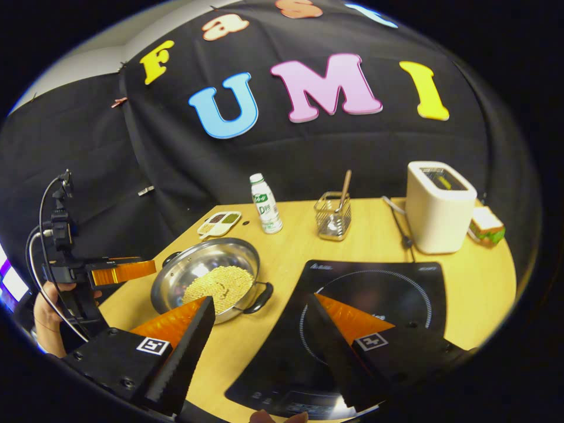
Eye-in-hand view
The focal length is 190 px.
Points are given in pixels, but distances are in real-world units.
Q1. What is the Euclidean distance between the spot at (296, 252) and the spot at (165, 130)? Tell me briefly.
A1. Approximately 893 millimetres.

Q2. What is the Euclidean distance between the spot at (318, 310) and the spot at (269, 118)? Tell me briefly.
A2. Approximately 765 millimetres.

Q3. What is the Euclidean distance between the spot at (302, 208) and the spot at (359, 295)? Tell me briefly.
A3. Approximately 486 millimetres.

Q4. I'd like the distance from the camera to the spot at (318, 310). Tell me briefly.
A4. Roughly 116 millimetres from the viewpoint.

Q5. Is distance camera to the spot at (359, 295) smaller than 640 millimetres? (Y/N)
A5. Y.

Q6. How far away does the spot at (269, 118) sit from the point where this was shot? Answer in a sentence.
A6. The depth is 684 millimetres.

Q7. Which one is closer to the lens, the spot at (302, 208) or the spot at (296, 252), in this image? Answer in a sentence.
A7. The closer one is the spot at (296, 252).

